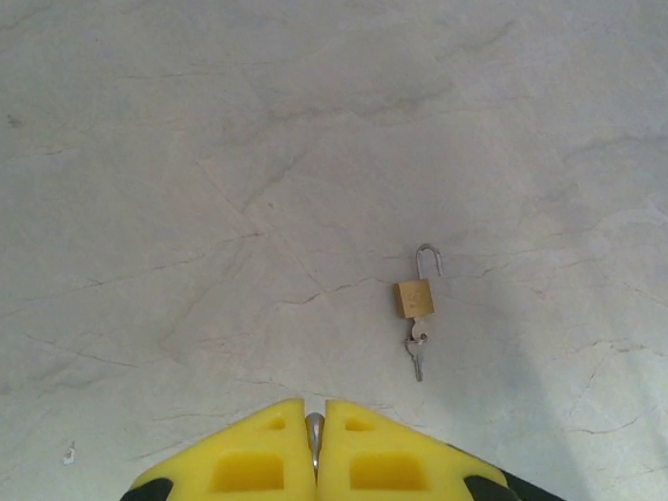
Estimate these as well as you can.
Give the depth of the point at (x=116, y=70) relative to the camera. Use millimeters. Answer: 276 mm.
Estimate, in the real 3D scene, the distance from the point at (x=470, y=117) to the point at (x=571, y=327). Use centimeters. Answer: 18.4 cm.
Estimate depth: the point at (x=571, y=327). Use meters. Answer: 0.367 m.
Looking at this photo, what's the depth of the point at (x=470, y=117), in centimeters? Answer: 36.8 cm.
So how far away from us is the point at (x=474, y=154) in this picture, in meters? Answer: 0.363 m.
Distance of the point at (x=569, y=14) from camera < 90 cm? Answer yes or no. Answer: Yes.
